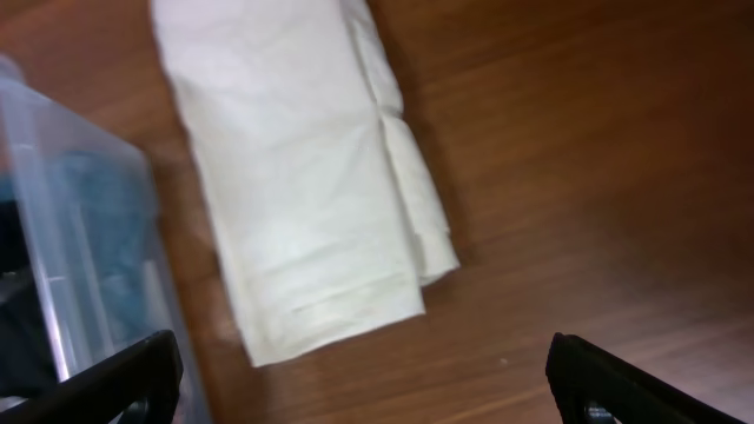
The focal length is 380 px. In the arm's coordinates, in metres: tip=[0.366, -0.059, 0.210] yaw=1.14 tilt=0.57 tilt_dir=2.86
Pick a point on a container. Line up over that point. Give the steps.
Container: at (74, 172)
Going straight down, the gripper lands at: (399, 294)
Gap right in the picture ≈ -0.219 m
Gap up in the picture ≈ 0.081 m
Picture right, in the arm's axes = (cos(yaw), sin(yaw)) = (cos(1.14), sin(1.14)) = (0.418, 0.909)
Picture up, in the arm's axes = (-sin(yaw), cos(yaw)) = (-0.909, 0.418)
Move = gap right * picture right + gap up * picture up = -0.219 * (0.418, 0.909) + 0.081 * (-0.909, 0.418) = (-0.165, -0.165) m
Goal = tip + move = (0.366, -0.059) + (-0.165, -0.165) = (0.201, -0.224) m
Distance to move = sqrt((-0.165)^2 + (-0.165)^2) = 0.233 m
Lined up already (within 0.02 m)? 0.233 >= 0.02, so no
